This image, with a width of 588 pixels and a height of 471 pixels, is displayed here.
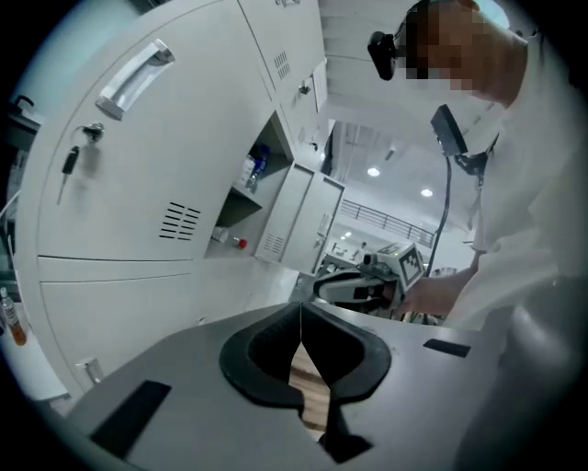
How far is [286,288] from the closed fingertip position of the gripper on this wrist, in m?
1.002

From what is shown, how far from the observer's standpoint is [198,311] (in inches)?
11.62

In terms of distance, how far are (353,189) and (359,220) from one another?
1.492 metres

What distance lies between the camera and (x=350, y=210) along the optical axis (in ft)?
20.436

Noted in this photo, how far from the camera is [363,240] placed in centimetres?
604.4

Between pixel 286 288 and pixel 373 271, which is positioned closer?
pixel 373 271

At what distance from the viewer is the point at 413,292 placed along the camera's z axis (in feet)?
0.662

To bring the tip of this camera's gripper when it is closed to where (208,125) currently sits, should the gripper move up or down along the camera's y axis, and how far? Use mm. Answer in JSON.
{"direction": "up", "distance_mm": 236}

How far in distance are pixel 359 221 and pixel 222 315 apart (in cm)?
656.7

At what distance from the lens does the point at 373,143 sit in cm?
394.0

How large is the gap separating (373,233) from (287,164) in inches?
252.19

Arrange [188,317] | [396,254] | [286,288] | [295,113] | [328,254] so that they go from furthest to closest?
[328,254] > [286,288] > [295,113] > [188,317] > [396,254]

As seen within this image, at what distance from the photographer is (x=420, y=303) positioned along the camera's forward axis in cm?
20.3

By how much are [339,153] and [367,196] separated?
2.487 meters

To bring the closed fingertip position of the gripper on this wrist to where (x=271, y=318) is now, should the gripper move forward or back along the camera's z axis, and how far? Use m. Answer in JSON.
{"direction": "back", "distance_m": 0.033}

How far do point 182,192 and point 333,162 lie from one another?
20.511ft

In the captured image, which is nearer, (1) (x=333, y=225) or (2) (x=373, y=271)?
(2) (x=373, y=271)

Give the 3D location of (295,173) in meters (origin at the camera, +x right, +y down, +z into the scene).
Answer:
(-0.008, -0.258, 0.556)

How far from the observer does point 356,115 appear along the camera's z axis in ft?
4.082

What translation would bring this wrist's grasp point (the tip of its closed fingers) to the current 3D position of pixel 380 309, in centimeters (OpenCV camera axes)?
(14.0, 8.0, 9.7)

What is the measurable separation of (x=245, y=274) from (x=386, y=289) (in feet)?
1.471

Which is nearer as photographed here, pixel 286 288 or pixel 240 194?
pixel 240 194

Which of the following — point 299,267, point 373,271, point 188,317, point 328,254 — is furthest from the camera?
point 328,254

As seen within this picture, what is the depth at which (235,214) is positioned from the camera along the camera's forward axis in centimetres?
57.8

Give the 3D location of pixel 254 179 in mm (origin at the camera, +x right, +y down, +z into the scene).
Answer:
(-174, -226, 537)

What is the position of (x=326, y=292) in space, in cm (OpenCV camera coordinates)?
(4.6, 9.1, 20.4)

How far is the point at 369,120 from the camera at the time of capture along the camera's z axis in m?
1.221
